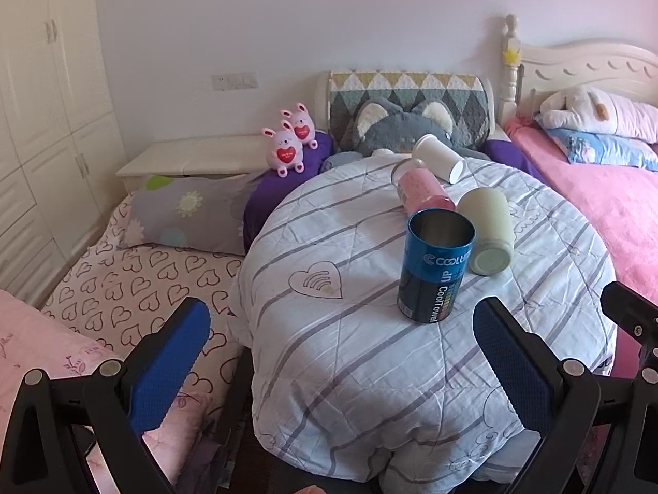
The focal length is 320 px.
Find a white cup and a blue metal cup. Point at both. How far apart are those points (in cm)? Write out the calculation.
White cup: at (442, 160), depth: about 55.8 cm
Blue metal cup: at (419, 284), depth: about 29.0 cm
Gap across the image: about 19.6 cm
Depth gap = 55.8 - 29.0 = 26.8 cm
Distance = sqrt(gap across the image^2 + depth gap^2) = sqrt(19.6^2 + 26.8^2) = 33.2 cm
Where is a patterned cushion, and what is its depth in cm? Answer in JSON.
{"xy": [463, 95], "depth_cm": 117.0}
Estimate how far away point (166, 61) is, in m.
1.438
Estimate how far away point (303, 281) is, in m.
0.380
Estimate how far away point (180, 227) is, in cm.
110.6
